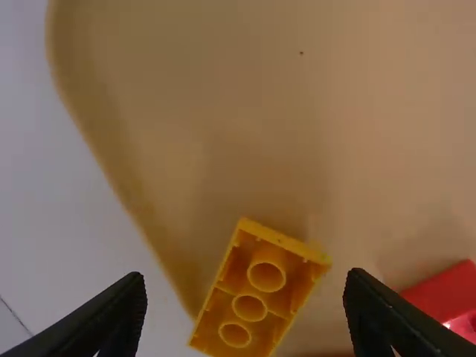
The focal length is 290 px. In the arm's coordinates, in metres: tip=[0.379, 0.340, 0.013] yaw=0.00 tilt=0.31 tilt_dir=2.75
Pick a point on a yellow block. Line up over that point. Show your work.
Yellow block: at (250, 294)
Where the gripper would land: (250, 275)
Offset right in the image ~ 0.000 m
Offset up in the image ~ -0.008 m
Image right, in the arm's axes = (cos(yaw), sin(yaw)) = (cos(0.00), sin(0.00)) = (1.000, 0.000)
Image up, in the arm's axes = (-sin(yaw), cos(yaw)) = (0.000, 1.000)
Move = offset right * image right + offset up * image up = 0.000 * (1.000, 0.000) + (-0.008) * (0.000, 1.000) = (0.000, -0.008) m
Goal = tip + move = (0.379, 0.340) + (0.000, -0.008) = (0.379, 0.332) m
Length of the move = sqrt(0.000**2 + (-0.008)**2) = 0.008 m
Lined up to begin with (within 0.02 m)? 0.008 < 0.02, so yes
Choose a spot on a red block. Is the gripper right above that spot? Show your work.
Red block: at (449, 297)
Where the gripper would land: (250, 275)
Offset right in the image ~ 0.067 m
Offset up in the image ~ -0.008 m
Image right, in the arm's axes = (cos(yaw), sin(yaw)) = (cos(0.00), sin(0.00)) = (1.000, 0.000)
Image up, in the arm's axes = (-sin(yaw), cos(yaw)) = (0.000, 1.000)
Move = offset right * image right + offset up * image up = 0.067 * (1.000, 0.000) + (-0.008) * (0.000, 1.000) = (0.067, -0.008) m
Goal = tip + move = (0.379, 0.340) + (0.067, -0.008) = (0.446, 0.332) m
Length of the move = sqrt(0.067**2 + (-0.008)**2) = 0.067 m
Lined up (within 0.02 m)? 0.067 >= 0.02, so no
